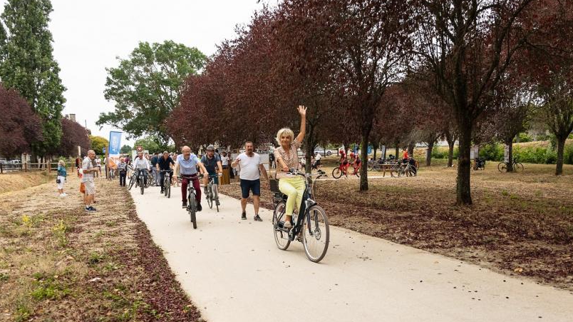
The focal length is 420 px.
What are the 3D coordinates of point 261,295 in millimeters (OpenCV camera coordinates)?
(-266, 1458, 4496)

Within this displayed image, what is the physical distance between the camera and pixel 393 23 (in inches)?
309

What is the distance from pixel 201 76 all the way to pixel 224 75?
8263 millimetres

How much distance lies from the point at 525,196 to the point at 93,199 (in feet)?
48.6

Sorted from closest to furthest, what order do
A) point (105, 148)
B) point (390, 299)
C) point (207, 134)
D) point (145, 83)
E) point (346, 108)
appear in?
1. point (390, 299)
2. point (346, 108)
3. point (207, 134)
4. point (105, 148)
5. point (145, 83)

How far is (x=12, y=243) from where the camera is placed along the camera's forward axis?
7972mm

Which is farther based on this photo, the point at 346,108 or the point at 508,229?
the point at 346,108

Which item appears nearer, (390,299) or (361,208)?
(390,299)

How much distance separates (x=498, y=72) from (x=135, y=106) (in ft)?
174

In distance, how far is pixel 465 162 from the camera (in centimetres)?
1144

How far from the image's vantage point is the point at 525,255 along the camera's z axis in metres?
5.97

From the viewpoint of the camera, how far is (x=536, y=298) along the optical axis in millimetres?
4172

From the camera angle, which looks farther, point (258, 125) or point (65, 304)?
point (258, 125)

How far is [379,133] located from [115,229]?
34646 millimetres

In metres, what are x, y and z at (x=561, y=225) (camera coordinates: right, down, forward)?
(5.65, 1.32, 8.51)

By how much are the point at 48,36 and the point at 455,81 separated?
4855cm

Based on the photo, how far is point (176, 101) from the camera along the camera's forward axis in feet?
181

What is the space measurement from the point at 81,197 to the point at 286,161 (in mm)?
14218

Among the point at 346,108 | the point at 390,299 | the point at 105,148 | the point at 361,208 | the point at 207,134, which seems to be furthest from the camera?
the point at 105,148

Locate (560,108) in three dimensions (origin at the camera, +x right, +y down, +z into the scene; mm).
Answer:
(16111, -3057, 24352)

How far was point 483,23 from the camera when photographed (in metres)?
10.6

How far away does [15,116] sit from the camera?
40.9m

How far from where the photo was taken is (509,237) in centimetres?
733
